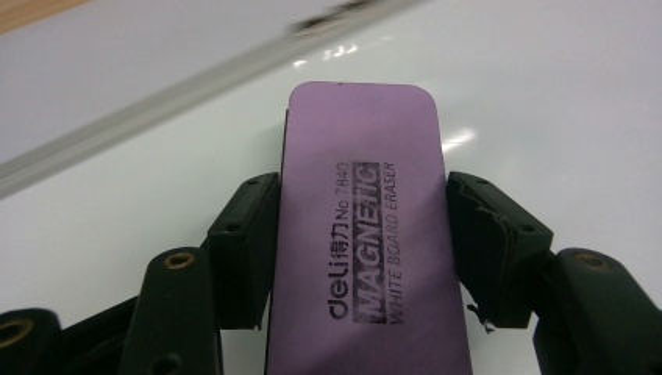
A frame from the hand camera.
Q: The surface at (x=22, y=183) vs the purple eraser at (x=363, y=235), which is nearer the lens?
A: The purple eraser at (x=363, y=235)
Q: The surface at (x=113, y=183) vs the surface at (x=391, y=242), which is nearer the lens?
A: The surface at (x=391, y=242)
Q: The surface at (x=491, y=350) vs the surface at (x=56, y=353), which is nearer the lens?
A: The surface at (x=56, y=353)
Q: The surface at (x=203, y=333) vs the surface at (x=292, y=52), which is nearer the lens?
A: The surface at (x=203, y=333)
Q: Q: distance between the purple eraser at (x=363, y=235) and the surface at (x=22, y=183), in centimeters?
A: Around 15.3 centimetres
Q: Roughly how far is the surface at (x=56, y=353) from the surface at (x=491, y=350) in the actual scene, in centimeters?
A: Around 11.3 centimetres
